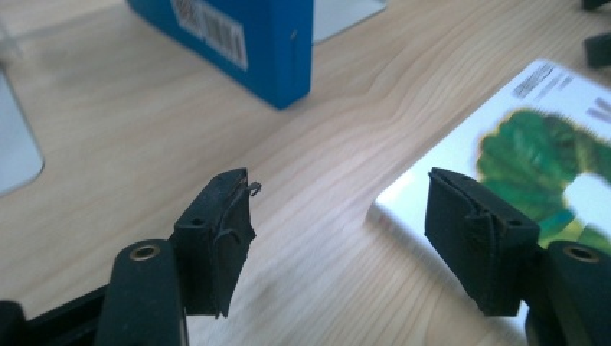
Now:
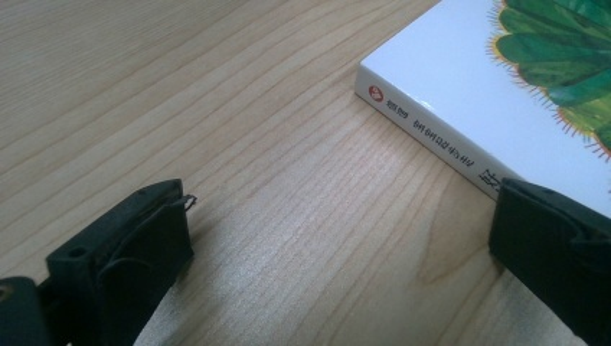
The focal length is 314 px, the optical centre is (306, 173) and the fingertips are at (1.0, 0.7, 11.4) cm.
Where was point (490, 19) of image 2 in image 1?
[471, 164]
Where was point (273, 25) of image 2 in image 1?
[302, 150]
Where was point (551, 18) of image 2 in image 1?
[515, 165]
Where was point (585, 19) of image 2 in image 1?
[540, 167]
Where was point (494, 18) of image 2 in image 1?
[473, 165]
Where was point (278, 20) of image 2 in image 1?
[307, 146]
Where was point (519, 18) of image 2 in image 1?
[492, 163]
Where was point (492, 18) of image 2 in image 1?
[471, 165]
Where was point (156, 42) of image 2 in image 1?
[210, 159]
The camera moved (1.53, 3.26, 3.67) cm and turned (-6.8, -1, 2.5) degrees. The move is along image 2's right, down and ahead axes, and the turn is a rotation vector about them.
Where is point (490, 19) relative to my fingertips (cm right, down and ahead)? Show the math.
Same point in image 1: (471, 164)
Lens distortion: small
Without the rotation = (471, 164) rotated by (6.8, 1, -2.5) degrees = (479, 119)
Parallax in y = 119 − 19 = 100 px
Pixels from centre = 119 − 173 = -54 px
Depth = (focal length × move down − pixels from centre × move ahead) / parallax = (314 × 3.26 − (-54) × 3.67) / 100 = (1023.64 − (-198.18)) / 100 = 1221.82 / 100 = 12.2 cm
Right of the camera ≈ 7.3 cm
Down from the camera ≈ -6.0 cm
From the fingertips = (right, down, depth) − fingertips = (7.3, -6.0, 12.2) − (1.0, 0.7, 11.4) = (6.3, -6.7, 0.8) cm
Would closing now pinch that exact spot? no
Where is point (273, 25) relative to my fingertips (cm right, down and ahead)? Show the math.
Same point in image 1: (302, 150)
Lens distortion: small
Without the rotation = (302, 150) rotated by (6.8, 1, -2.5) degrees = (306, 112)
Parallax in y = 112 − 25 = 87 px
Pixels from centre = 112 − 173 = -61 px
Depth = (focal length × move down − pixels from centre × move ahead) / parallax = (314 × 3.26 − (-61) × 3.67) / 87 = (1023.64 − (-223.87)) / 87 = 1247.51 / 87 = 14.3 cm
Right of the camera = (x − centre x) × depth / focal length = (273 − 306) × 14.3 / 314 = -1.5 cm
Down from the camera = (y − centre y) × depth / focal length = (25 − 173) × 14.3 / 314 = -6.7 cm
From the fingertips = (right, down, depth) − fingertips = (-1.5, -6.7, 14.3) − (1.0, 0.7, 11.4) = (-2.5, -7.4, 2.9) cm
Would closing now pinch that exact spot? no
